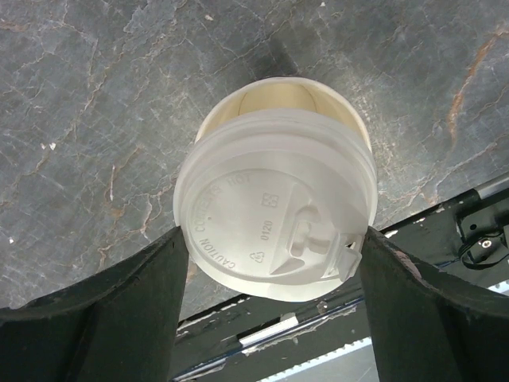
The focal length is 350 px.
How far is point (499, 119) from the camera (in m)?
0.277
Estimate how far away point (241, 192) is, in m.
0.129
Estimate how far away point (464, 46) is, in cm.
25.2
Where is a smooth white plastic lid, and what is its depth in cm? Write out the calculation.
Position in the image: (275, 195)
Edges: (179, 177), (368, 225)
Size in the image = √((368 − 179)² + (225 − 177)²) = 195 px
True size ≈ 7.6 cm
Depth = focal length × true size ÷ size in the image = 350 × 7.6 ÷ 195 = 13.6 cm
